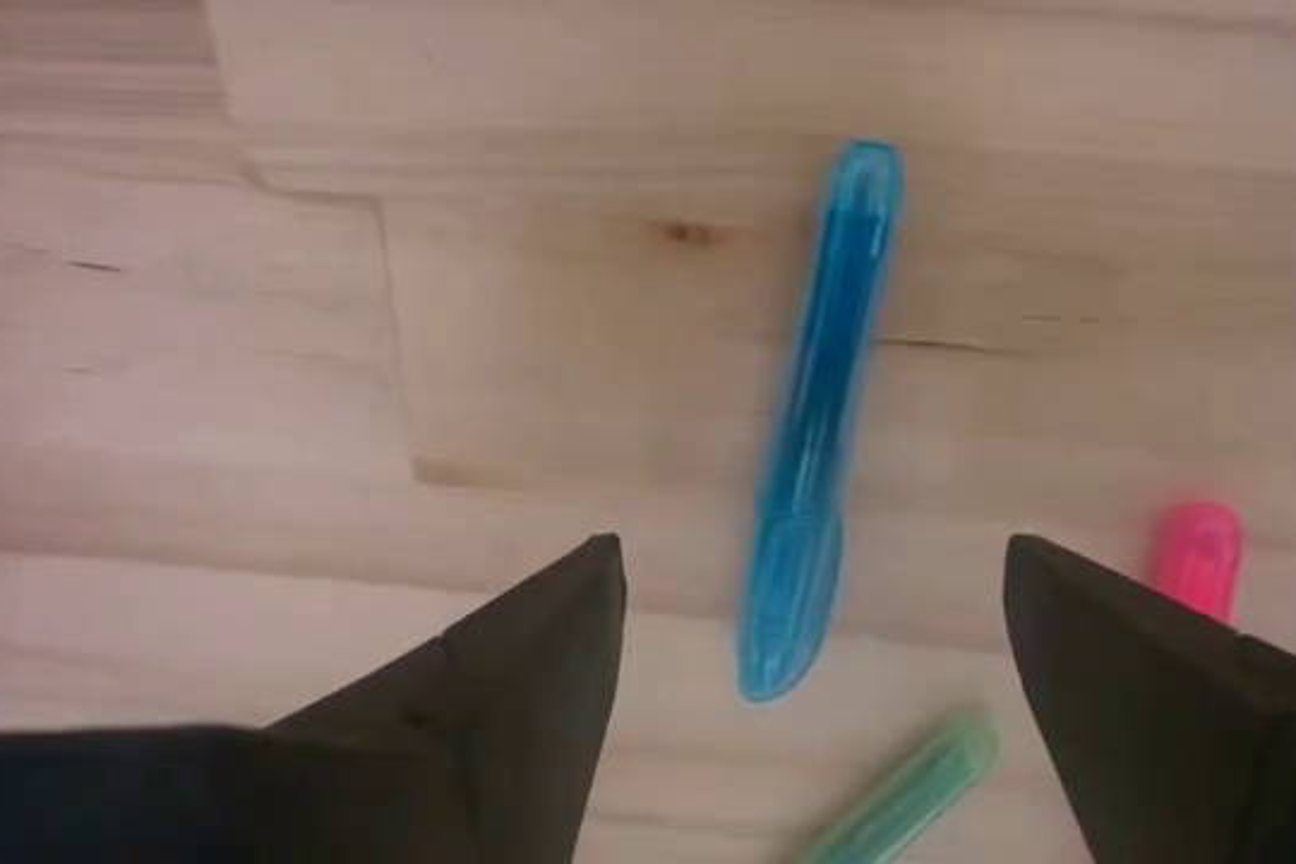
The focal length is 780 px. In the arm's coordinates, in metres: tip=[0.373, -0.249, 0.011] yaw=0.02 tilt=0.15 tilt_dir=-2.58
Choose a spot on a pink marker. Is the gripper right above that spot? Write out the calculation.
Pink marker: at (1198, 555)
Where the gripper would land: (823, 533)
Offset right in the picture ≈ 0.057 m
Offset up in the picture ≈ -0.003 m
Picture right, in the arm's axes = (cos(yaw), sin(yaw)) = (cos(0.02), sin(0.02)) = (1.000, 0.020)
Picture up, in the arm's axes = (-sin(yaw), cos(yaw)) = (-0.020, 1.000)
Move = offset right * picture right + offset up * picture up = 0.057 * (1.000, 0.020) + (-0.003) * (-0.020, 1.000) = (0.057, -0.002) m
New position = tip + move = (0.373, -0.249) + (0.057, -0.002) = (0.430, -0.251) m
Distance to move = sqrt(0.057^2 + (-0.002)^2) = 0.057 m
Lined up (within 0.02 m)? 0.057 >= 0.02, so no
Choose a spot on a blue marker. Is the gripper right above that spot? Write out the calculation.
Blue marker: at (798, 541)
Where the gripper would land: (823, 533)
Offset right in the picture ≈ -0.004 m
Offset up in the picture ≈ -0.002 m
Picture right, in the arm's axes = (cos(yaw), sin(yaw)) = (cos(0.02), sin(0.02)) = (1.000, 0.020)
Picture up, in the arm's axes = (-sin(yaw), cos(yaw)) = (-0.020, 1.000)
Move = offset right * picture right + offset up * picture up = -0.004 * (1.000, 0.020) + (-0.002) * (-0.020, 1.000) = (-0.004, -0.002) m
New position = tip + move = (0.373, -0.249) + (-0.004, -0.002) = (0.369, -0.251) m
Distance to move = sqrt((-0.004)^2 + (-0.002)^2) = 0.004 m
Lined up (within 0.02 m)? 0.004 < 0.02, so yes
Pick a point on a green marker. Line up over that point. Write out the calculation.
Green marker: at (949, 766)
Where the gripper would land: (823, 533)
Offset right in the picture ≈ 0.025 m
Offset up in the picture ≈ -0.052 m
Picture right, in the arm's axes = (cos(yaw), sin(yaw)) = (cos(0.02), sin(0.02)) = (1.000, 0.020)
Picture up, in the arm's axes = (-sin(yaw), cos(yaw)) = (-0.020, 1.000)
Move = offset right * picture right + offset up * picture up = 0.025 * (1.000, 0.020) + (-0.052) * (-0.020, 1.000) = (0.026, -0.051) m
New position = tip + move = (0.373, -0.249) + (0.026, -0.051) = (0.399, -0.300) m
Distance to move = sqrt(0.026^2 + (-0.051)^2) = 0.057 m
Lined up to begin with (within 0.02 m)? 0.057 >= 0.02, so no
